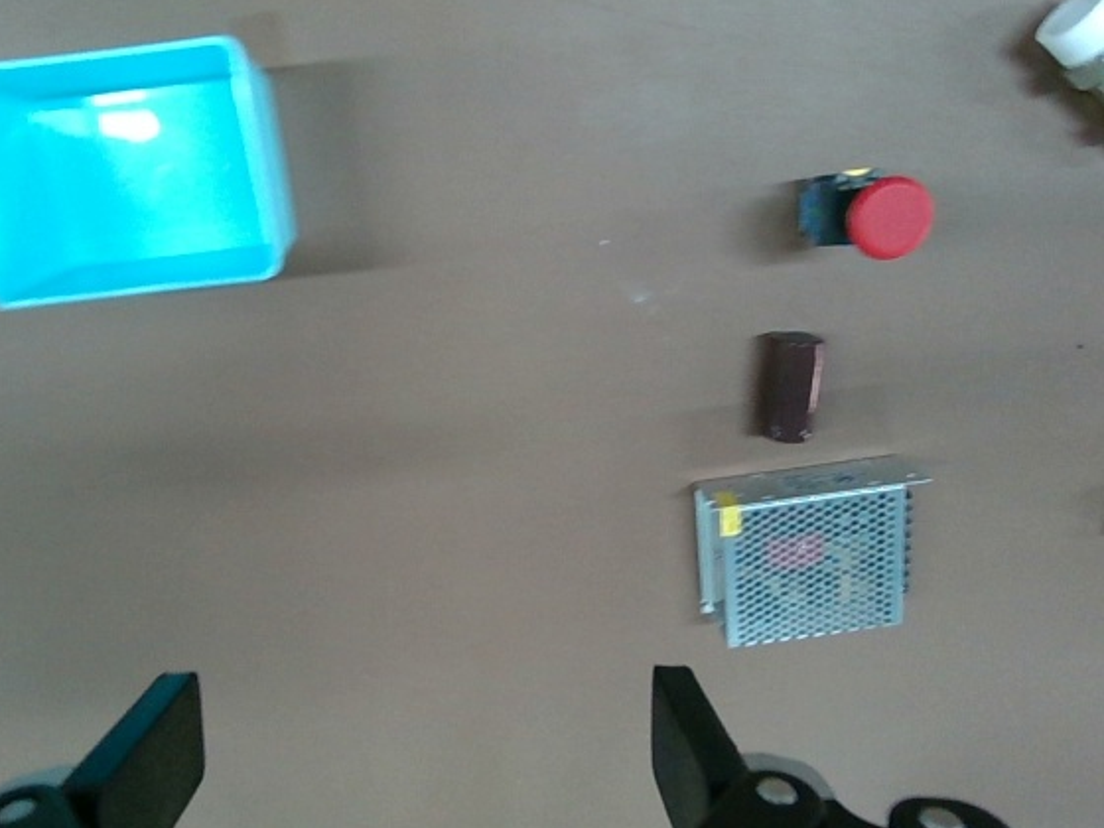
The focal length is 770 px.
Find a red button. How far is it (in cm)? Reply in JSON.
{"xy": [892, 211], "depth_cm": 35.8}
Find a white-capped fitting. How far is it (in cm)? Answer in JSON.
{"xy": [1071, 34], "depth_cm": 38.5}
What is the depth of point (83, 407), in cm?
46.4
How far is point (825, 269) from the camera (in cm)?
44.6
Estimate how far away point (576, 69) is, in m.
0.41
